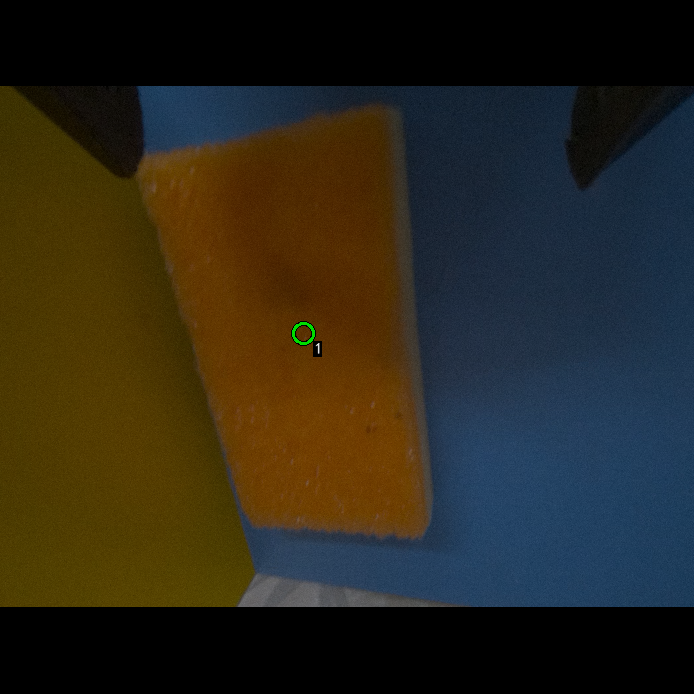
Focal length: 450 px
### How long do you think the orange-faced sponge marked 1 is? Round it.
It measures roughly 11 cm.

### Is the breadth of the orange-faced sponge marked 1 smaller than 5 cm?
no

